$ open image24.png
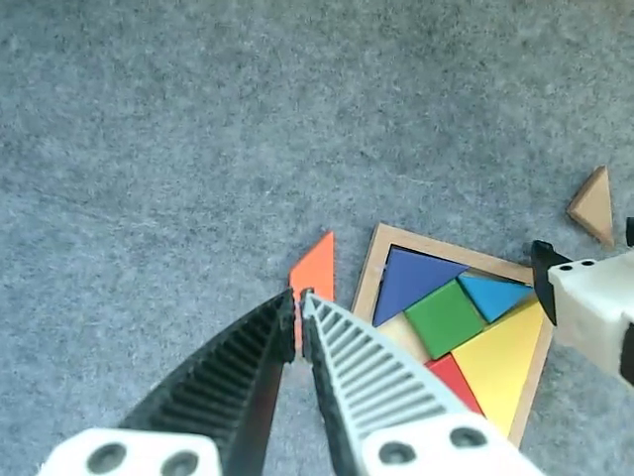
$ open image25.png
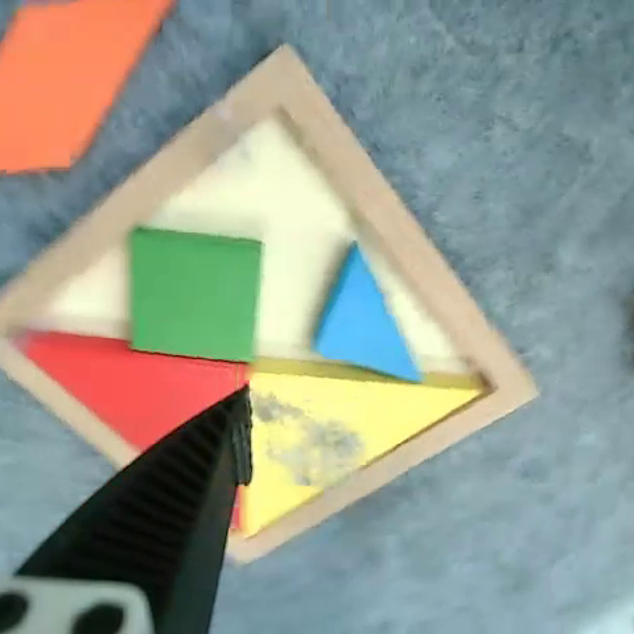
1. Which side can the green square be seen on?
Left
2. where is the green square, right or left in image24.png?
Right
